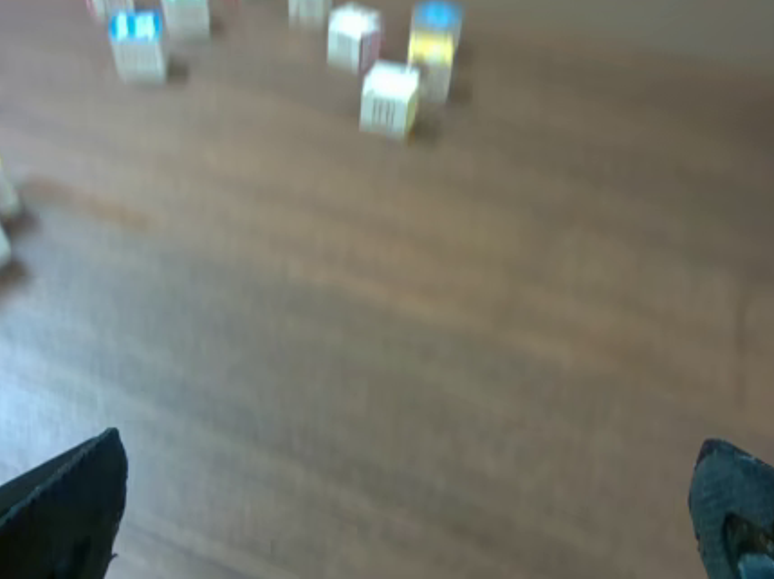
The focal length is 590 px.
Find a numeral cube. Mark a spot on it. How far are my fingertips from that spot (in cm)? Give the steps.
Where the fingertips would meet: at (408, 467), depth ≈ 9.5 cm
Numeral cube: at (356, 20), depth ≈ 42.7 cm
Forward = object depth − fingertip depth = 42.7 − 9.5 = 33.2 cm
Right of the fingertips ≈ -3.9 cm
Down from the fingertips ≈ -20.4 cm
Distance = √(forward² + right² + down²) = √(33.2² + (-3.9)² + (-20.4)²) = 39.2 cm
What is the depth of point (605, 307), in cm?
28.0
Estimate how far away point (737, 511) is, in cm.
8.2
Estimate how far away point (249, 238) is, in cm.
29.2
